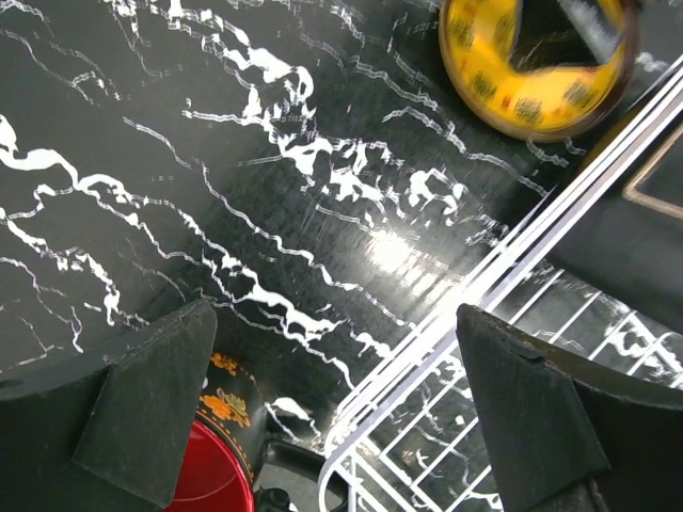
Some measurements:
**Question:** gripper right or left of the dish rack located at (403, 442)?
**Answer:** Left

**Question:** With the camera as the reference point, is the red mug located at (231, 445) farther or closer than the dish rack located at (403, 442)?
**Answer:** Closer

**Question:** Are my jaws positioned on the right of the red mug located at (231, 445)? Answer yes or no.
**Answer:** Yes

